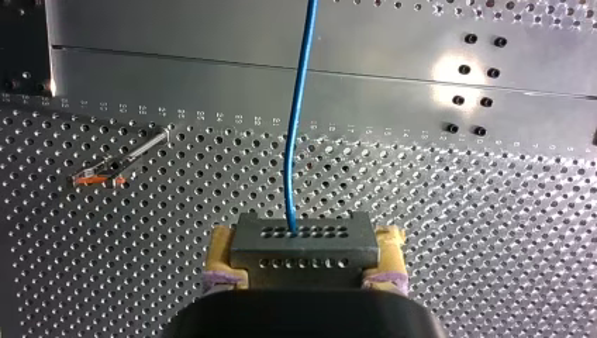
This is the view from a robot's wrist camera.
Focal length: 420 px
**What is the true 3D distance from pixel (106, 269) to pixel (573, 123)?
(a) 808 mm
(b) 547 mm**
b

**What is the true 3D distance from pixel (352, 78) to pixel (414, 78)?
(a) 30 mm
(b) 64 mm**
b

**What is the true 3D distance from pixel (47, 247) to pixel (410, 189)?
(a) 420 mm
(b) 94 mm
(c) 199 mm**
a

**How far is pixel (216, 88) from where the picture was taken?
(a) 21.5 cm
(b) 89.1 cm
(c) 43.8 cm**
c

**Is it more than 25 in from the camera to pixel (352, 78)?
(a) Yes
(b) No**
b

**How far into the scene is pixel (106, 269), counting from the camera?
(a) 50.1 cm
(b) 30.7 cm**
a

